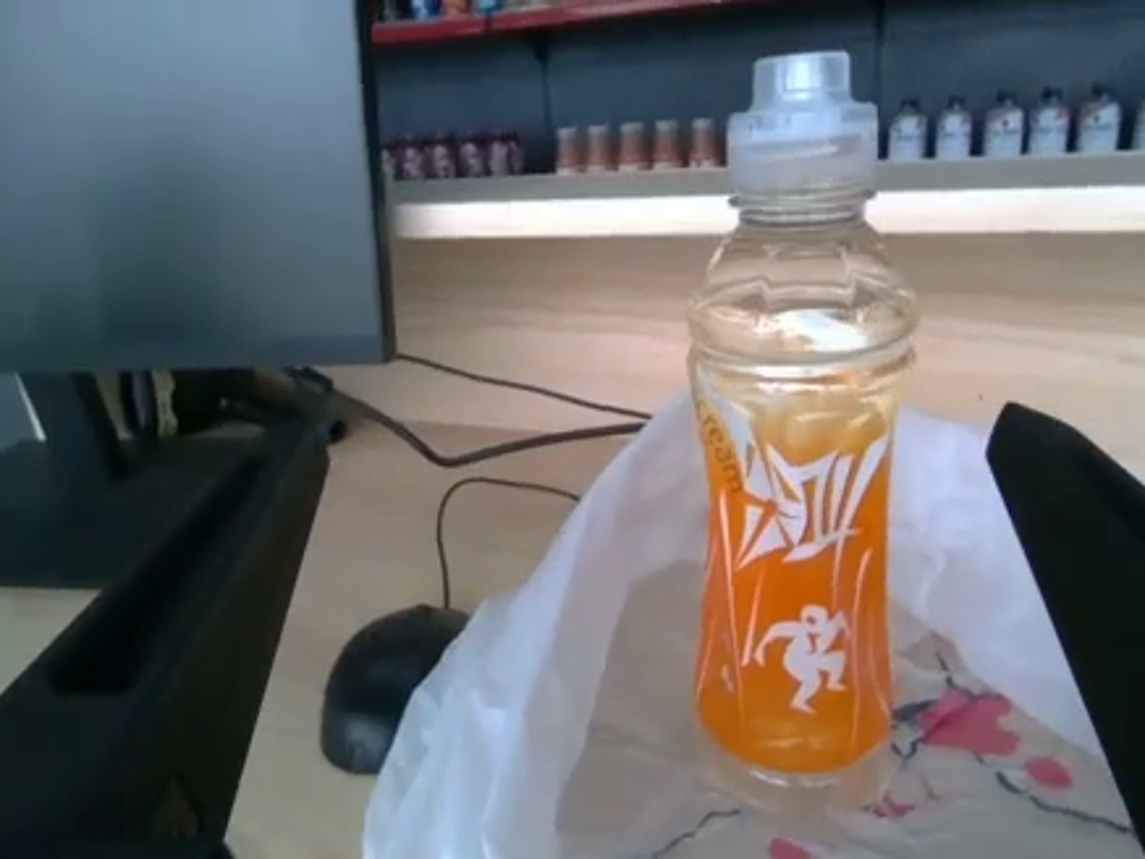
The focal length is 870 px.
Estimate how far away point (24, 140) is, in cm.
45.8
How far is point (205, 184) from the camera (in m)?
0.442
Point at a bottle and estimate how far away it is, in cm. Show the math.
Position in the image: (800, 323)
Endpoints: (698, 424), (894, 424)
Apparent size = 894 - 698 = 196 px
Real size ≈ 5.4 cm
Depth = focal length × real size / apparent size = 870 × 5.4 / 196 = 24.0 cm
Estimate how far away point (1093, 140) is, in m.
1.526
